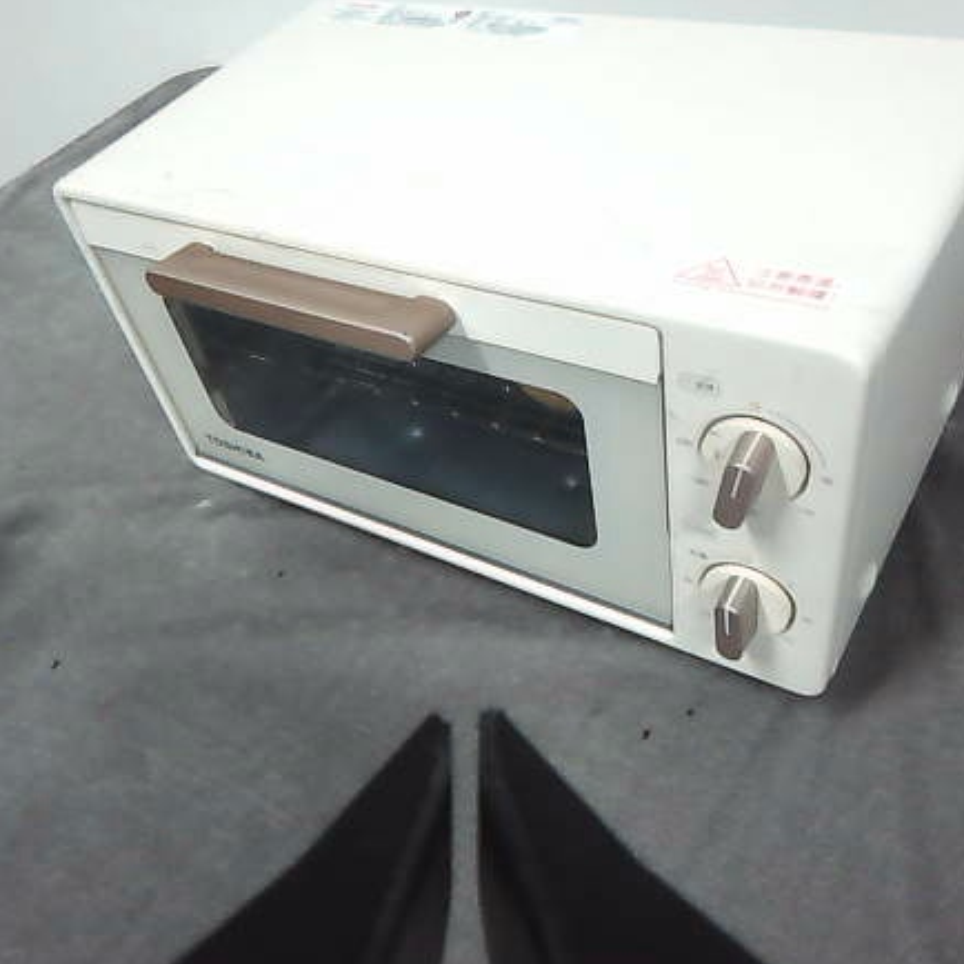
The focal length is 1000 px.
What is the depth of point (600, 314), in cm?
32.4
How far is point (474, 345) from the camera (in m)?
0.37
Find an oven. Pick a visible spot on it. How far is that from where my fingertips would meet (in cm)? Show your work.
Where the fingertips would meet: pixel (467, 746), depth ≈ 12.3 cm
Oven: pixel (576, 287), depth ≈ 32.8 cm
Ahead = object depth − fingertip depth = 32.8 − 12.3 = 20.5 cm
Right of the fingertips ≈ 3.7 cm
Down from the fingertips ≈ -10.1 cm
Straight-line distance = √(ahead² + right² + down²) = √(20.5² + 3.7² + (-10.1)²) = 23.2 cm
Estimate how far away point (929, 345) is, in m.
0.36
